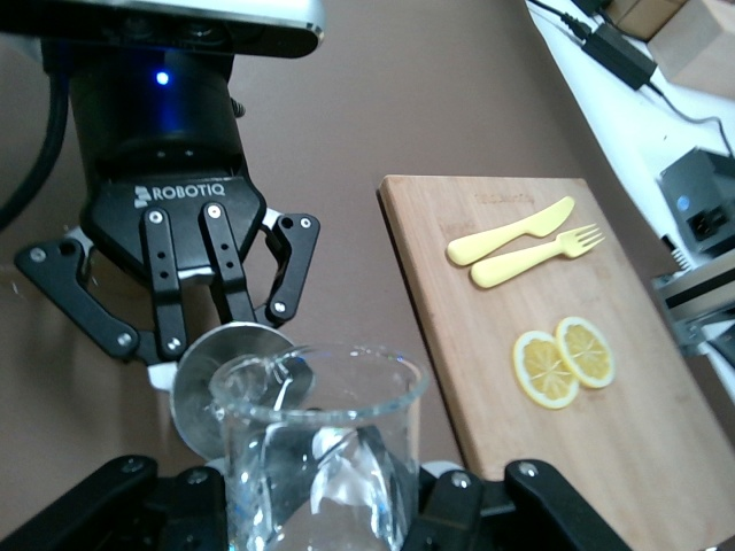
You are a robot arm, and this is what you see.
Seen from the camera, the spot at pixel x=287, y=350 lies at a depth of 17.5 centimetres.
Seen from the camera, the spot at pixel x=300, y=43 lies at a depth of 17.8 centimetres.
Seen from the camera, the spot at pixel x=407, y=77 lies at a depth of 47.5 centimetres.
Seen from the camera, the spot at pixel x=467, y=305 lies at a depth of 33.9 centimetres.
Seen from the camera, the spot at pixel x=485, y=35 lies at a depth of 57.4 centimetres.
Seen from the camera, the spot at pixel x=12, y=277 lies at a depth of 25.9 centimetres.
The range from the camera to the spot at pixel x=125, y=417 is 24.6 centimetres.
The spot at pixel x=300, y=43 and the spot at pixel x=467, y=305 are 22.3 centimetres apart.
